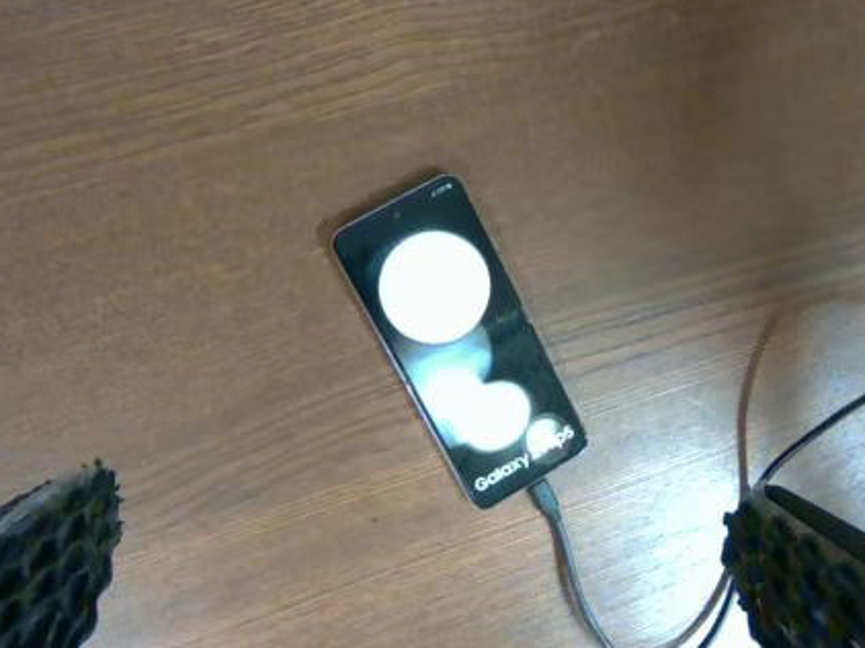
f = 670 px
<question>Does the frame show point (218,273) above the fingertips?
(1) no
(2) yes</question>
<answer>(2)</answer>
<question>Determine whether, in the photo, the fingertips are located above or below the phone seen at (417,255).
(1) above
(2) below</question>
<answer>(2)</answer>
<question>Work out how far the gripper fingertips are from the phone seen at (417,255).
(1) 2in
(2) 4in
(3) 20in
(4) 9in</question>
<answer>(4)</answer>
